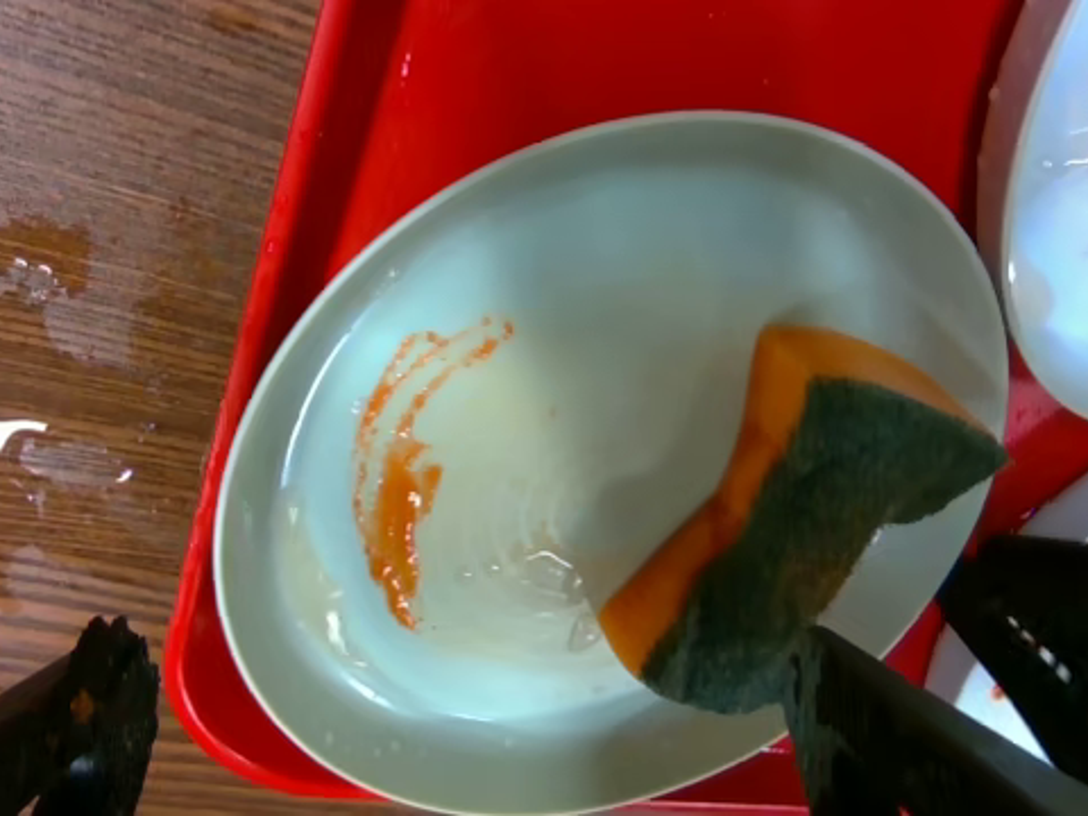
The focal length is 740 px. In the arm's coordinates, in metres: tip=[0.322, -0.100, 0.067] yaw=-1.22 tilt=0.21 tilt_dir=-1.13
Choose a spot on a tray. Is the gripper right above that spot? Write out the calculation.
Tray: at (447, 80)
Going straight down, the gripper lands at: (396, 418)
Gap right in the picture: about 0.012 m
Gap up in the picture: about 0.069 m
Picture right, in the arm's axes = (cos(yaw), sin(yaw)) = (cos(-1.22), sin(-1.22)) = (0.344, -0.939)
Picture up, in the arm's axes = (-sin(yaw), cos(yaw)) = (0.939, 0.344)
Move = gap right * picture right + gap up * picture up = 0.012 * (0.344, -0.939) + 0.069 * (0.939, 0.344) = (0.069, 0.012) m
Goal = tip + move = (0.322, -0.100) + (0.069, 0.012) = (0.391, -0.088) m
Length of the move = sqrt(0.069^2 + 0.012^2) = 0.070 m
Lined up (within 0.02 m)? 0.070 >= 0.02, so no
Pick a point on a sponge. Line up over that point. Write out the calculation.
Sponge: at (864, 449)
Going straight down, the gripper lands at: (396, 418)
Gap right in the picture: about 0.094 m
Gap up in the picture: about 0.000 m
Picture right, in the arm's axes = (cos(yaw), sin(yaw)) = (cos(-1.22), sin(-1.22)) = (0.344, -0.939)
Picture up, in the arm's axes = (-sin(yaw), cos(yaw)) = (0.939, 0.344)
Move = gap right * picture right + gap up * picture up = 0.094 * (0.344, -0.939) + 0.000 * (0.939, 0.344) = (0.032, -0.088) m
Goal = tip + move = (0.322, -0.100) + (0.032, -0.088) = (0.354, -0.188) m
Length of the move = sqrt(0.032^2 + (-0.088)^2) = 0.094 m
Already lined up (within 0.02 m)? 0.094 >= 0.02, so no
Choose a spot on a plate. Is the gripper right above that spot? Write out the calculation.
Plate: at (563, 298)
Going straight down, the gripper lands at: (396, 418)
Gap right in the picture: about 0.036 m
Gap up in the picture: about 0.026 m
Picture right, in the arm's axes = (cos(yaw), sin(yaw)) = (cos(-1.22), sin(-1.22)) = (0.344, -0.939)
Picture up, in the arm's axes = (-sin(yaw), cos(yaw)) = (0.939, 0.344)
Move = gap right * picture right + gap up * picture up = 0.036 * (0.344, -0.939) + 0.026 * (0.939, 0.344) = (0.037, -0.025) m
Goal = tip + move = (0.322, -0.100) + (0.037, -0.025) = (0.359, -0.125) m
Length of the move = sqrt(0.037^2 + (-0.025)^2) = 0.045 m
Lined up (within 0.02 m)? 0.045 >= 0.02, so no
